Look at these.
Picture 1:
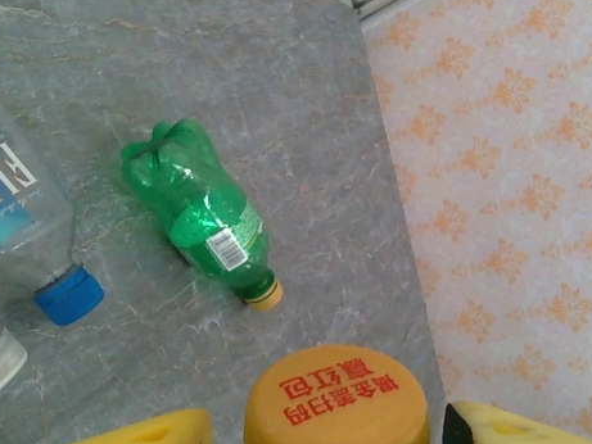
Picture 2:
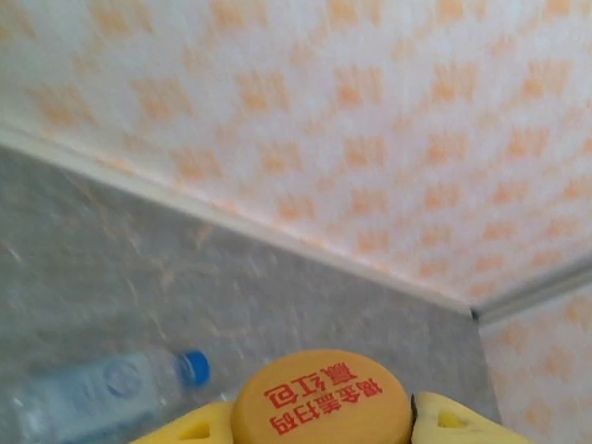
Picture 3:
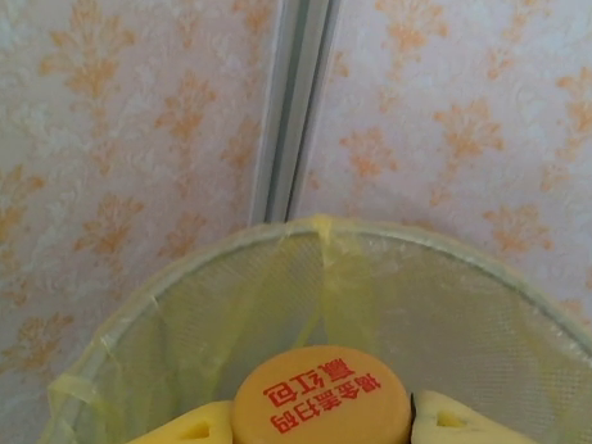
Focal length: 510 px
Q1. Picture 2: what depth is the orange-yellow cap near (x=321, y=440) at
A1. 2.8 inches

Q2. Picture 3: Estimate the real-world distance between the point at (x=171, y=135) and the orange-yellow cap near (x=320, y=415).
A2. 12.1 inches

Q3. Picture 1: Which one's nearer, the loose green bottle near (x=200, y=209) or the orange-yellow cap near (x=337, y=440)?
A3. the orange-yellow cap

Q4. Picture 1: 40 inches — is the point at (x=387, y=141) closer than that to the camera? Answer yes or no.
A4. yes

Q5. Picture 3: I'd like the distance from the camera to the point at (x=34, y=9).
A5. 9.0 inches

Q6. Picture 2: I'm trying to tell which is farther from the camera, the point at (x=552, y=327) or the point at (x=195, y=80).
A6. the point at (x=552, y=327)

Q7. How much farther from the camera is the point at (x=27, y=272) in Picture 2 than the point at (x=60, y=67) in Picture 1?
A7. 3.4 inches

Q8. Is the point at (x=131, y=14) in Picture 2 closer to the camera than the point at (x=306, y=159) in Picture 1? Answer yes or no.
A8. yes

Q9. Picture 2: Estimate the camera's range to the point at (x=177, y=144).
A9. 21.4 inches

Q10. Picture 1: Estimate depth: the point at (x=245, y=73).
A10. 19.2 inches

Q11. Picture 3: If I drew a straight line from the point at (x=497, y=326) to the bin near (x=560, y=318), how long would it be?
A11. 1.4 inches

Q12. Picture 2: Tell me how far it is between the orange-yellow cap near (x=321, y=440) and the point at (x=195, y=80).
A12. 17.6 inches

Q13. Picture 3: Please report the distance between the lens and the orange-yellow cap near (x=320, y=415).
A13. 2.9 inches

